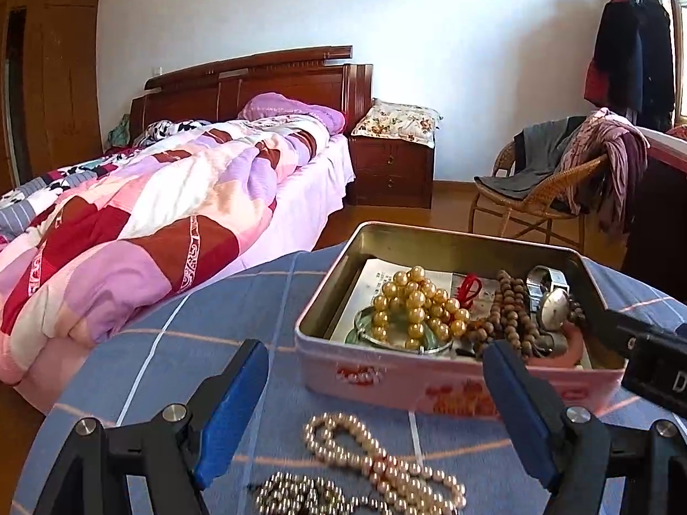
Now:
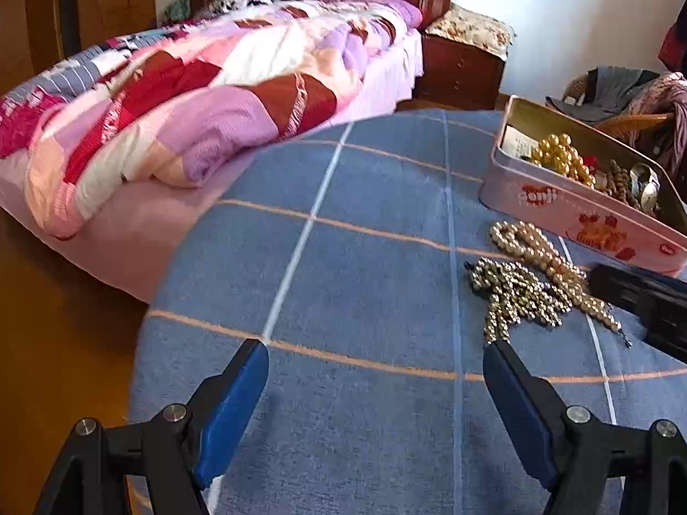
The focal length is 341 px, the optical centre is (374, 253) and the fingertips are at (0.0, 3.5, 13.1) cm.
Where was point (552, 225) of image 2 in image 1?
[395, 401]
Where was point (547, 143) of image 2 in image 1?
[393, 286]
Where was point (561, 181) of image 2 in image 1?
[381, 358]
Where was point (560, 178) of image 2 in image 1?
[380, 353]
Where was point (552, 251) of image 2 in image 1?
[375, 452]
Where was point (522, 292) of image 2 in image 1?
out of view
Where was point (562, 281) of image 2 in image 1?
[388, 491]
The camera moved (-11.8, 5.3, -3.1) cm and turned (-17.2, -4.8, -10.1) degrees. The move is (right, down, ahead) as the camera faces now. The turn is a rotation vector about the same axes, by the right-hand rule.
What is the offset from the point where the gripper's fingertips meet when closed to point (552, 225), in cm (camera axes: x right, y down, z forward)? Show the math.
In image 1: (395, 401)
Lens distortion: too large to triangulate
Depth ≈ 23.5 cm
Right of the camera ≈ 13.6 cm
Down from the camera ≈ -2.2 cm
From the fingertips = (right, down, depth) - fingertips = (13.6, -2.2, 23.5) - (0.0, 3.5, 13.1) = (13.6, -5.7, 10.4) cm
Would closing now pinch that exact spot? no
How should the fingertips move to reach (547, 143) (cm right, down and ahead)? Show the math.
In image 1: (393, 286)
Lens distortion: too large to triangulate
Depth ≈ 26.3 cm
Right of the camera ≈ 15.4 cm
Down from the camera ≈ -9.8 cm
From the fingertips = (right, down, depth) - fingertips = (15.4, -9.8, 26.3) - (0.0, 3.5, 13.1) = (15.4, -13.3, 13.2) cm
Would closing now pinch that exact spot? no
